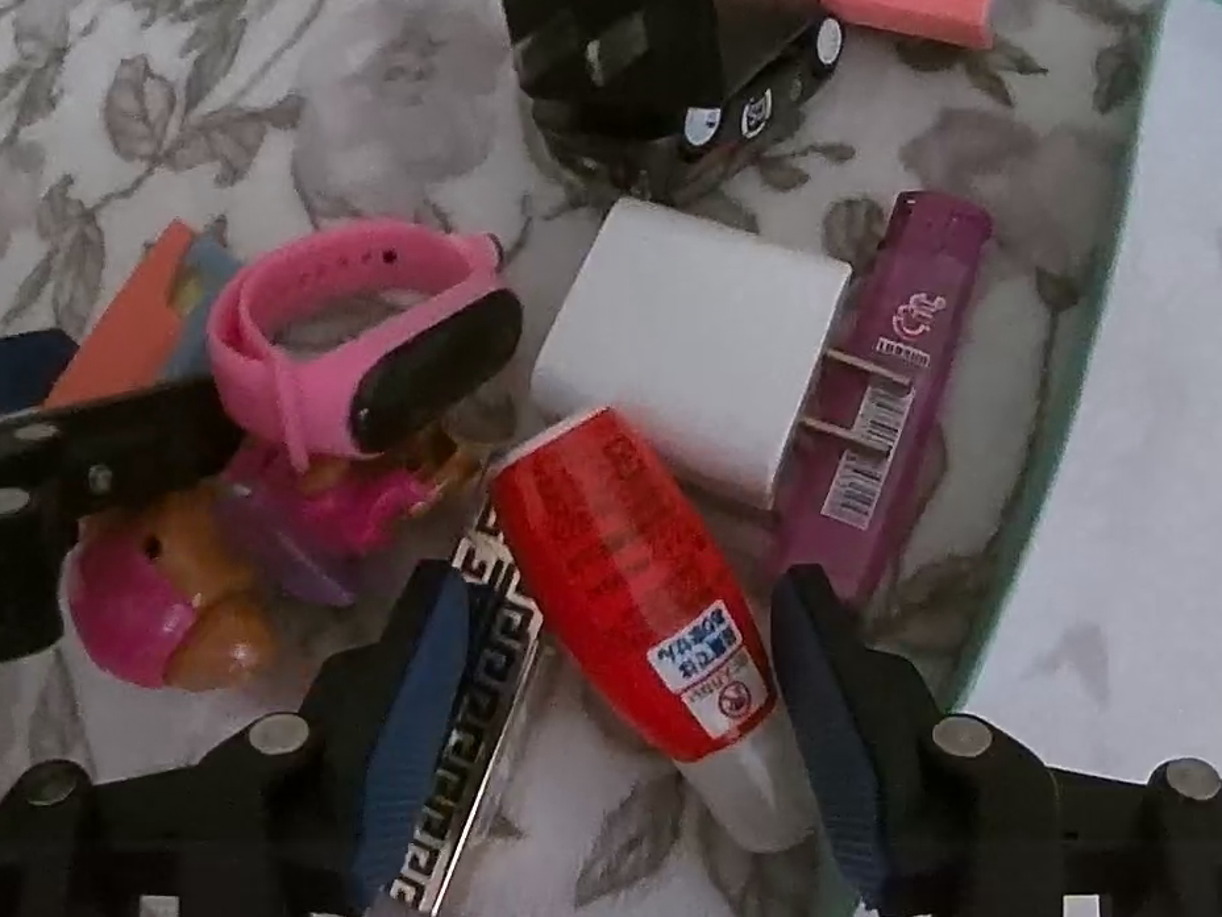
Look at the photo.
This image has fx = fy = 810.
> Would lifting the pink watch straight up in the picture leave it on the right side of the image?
no
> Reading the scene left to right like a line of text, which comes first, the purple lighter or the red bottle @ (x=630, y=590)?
the red bottle
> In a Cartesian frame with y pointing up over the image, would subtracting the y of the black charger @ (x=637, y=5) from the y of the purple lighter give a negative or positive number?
negative
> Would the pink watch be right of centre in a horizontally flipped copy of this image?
yes
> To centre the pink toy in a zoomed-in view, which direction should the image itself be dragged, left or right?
right
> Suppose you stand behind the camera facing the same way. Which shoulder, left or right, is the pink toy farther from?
right
